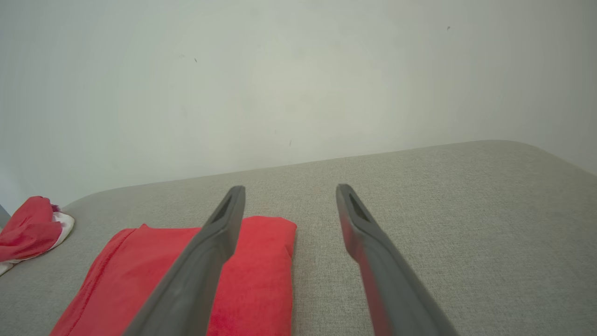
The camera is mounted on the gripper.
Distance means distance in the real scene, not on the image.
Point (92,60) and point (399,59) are 772 millimeters apart.
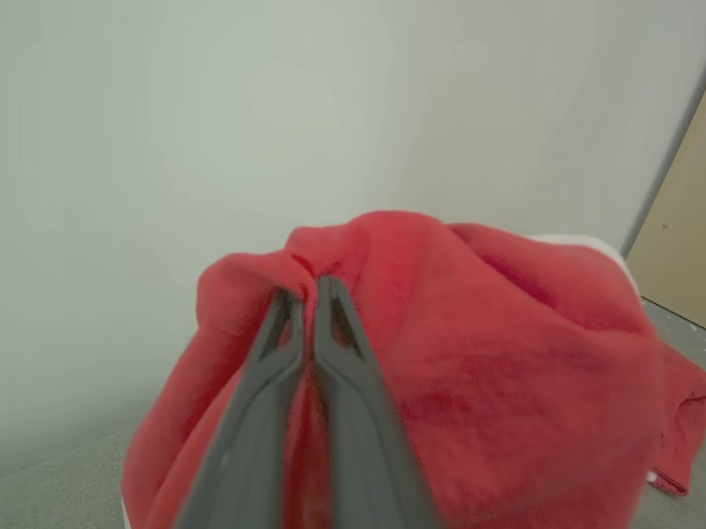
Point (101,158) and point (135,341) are 199 millimeters apart.
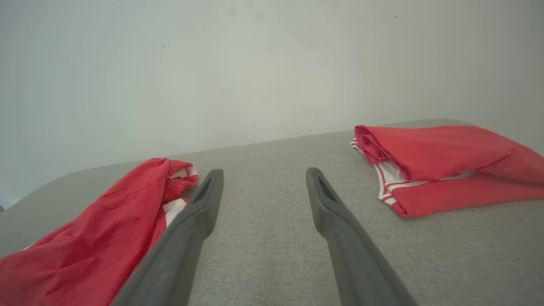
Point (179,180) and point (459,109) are 696 millimeters apart.
